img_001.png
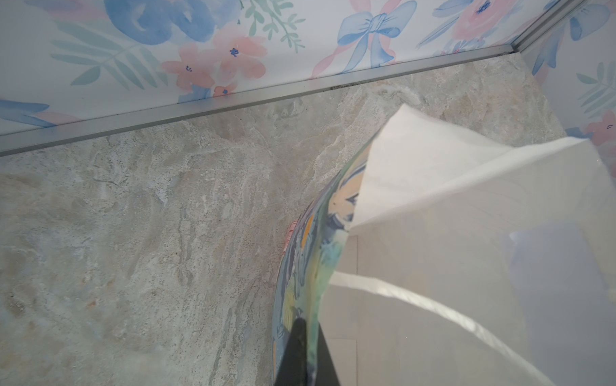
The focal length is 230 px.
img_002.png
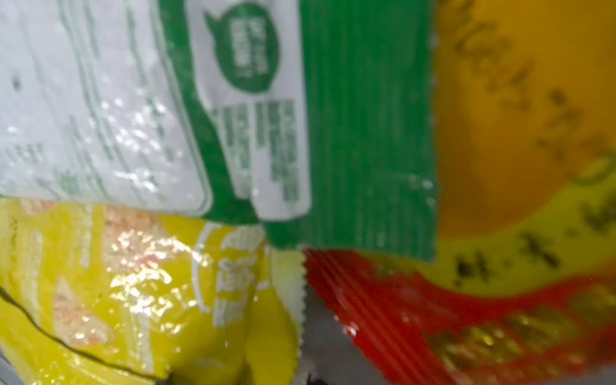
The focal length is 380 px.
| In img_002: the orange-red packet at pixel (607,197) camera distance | 4.9 centimeters |
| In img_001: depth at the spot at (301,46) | 37.0 centimeters |
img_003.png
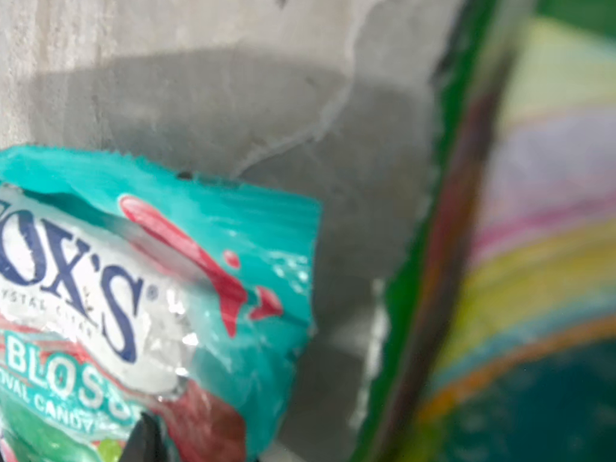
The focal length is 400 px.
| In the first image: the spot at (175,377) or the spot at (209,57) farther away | The spot at (209,57) |
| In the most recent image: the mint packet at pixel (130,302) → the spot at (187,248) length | 1.6 centimeters |
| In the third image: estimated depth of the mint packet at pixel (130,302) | 7.3 centimeters |
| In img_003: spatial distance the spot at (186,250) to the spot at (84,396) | 4.4 centimeters |
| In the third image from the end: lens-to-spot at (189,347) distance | 27.4 centimeters |
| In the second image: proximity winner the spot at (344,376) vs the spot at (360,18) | The spot at (360,18) |
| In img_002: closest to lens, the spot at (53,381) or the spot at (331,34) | The spot at (331,34) |
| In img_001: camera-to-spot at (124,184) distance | 30.8 centimeters |
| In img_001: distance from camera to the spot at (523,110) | 53.0 centimeters |
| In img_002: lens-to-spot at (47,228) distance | 8.5 centimeters |
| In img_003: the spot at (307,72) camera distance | 7.5 centimeters |
